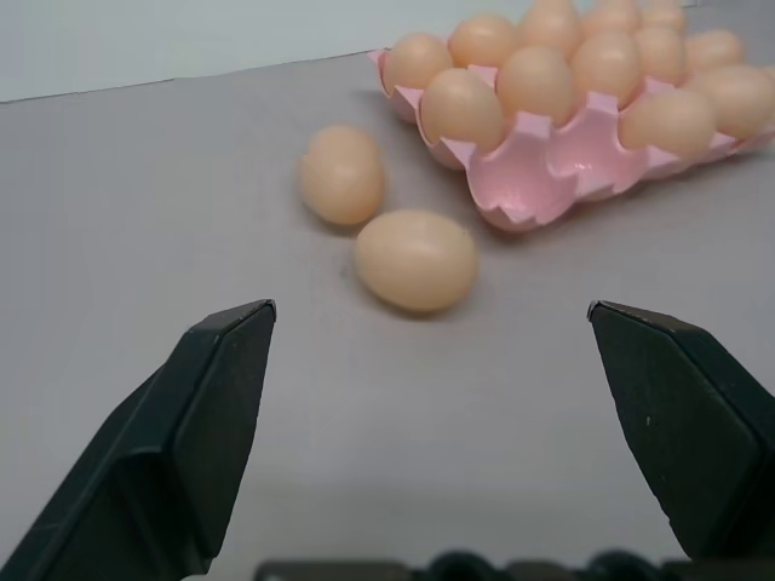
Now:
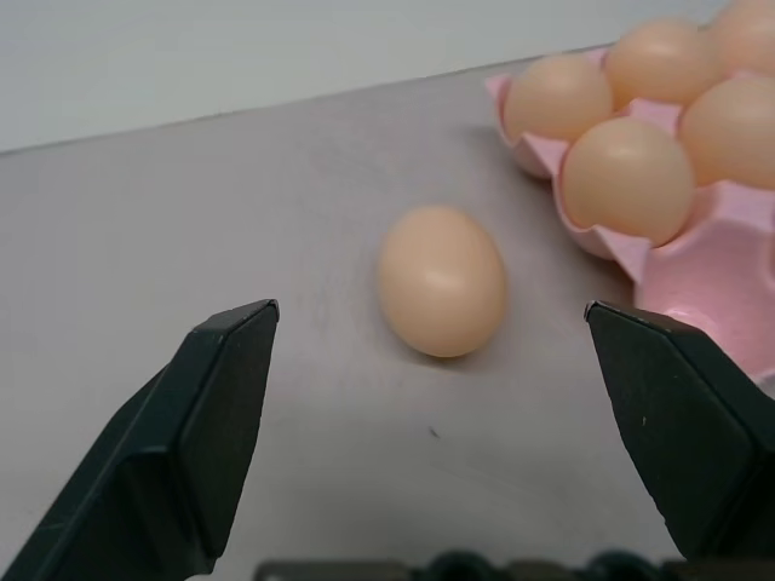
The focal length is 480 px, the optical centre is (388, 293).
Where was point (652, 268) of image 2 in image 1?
[480, 165]
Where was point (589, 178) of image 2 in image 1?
[435, 108]
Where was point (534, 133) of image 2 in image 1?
[402, 85]
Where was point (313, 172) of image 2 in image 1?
[242, 121]
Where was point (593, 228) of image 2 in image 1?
[440, 139]
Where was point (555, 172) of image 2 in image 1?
[416, 107]
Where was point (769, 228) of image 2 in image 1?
[548, 136]
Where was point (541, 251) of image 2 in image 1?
[414, 168]
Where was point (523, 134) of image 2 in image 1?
[395, 86]
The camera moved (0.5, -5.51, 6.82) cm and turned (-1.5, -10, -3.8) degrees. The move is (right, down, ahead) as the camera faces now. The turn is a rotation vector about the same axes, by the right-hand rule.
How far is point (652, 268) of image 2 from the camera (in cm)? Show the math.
Same point in image 1: (480, 165)
Lens distortion: small
Without the rotation = (480, 165) rotated by (1.5, 10, 3.8) degrees = (581, 154)
Parallax in y = 154 - 268 = -114 px
Pixels from centre = 154 - 293 = -139 px
Depth = (focal length * move down - pixels from centre * move ahead) / parallax = (480 * (-5.51) - (-139) * 6.82) / (-114) = (-2644.8 - (-947.98)) / (-114) = -1696.82 / (-114) = 14.9 cm
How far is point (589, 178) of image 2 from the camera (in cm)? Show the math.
Same point in image 1: (435, 108)
Lens distortion: small
Without the rotation = (435, 108) rotated by (1.5, 10, 3.8) degrees = (536, 93)
Parallax in y = 93 - 178 = -85 px
Pixels from centre = 93 - 293 = -200 px
Depth = (focal length * move down - pixels from centre * move ahead) / parallax = (480 * (-5.51) - (-200) * 6.82) / (-85) = (-2644.8 - (-1364)) / (-85) = -1280.8 / (-85) = 15.1 cm
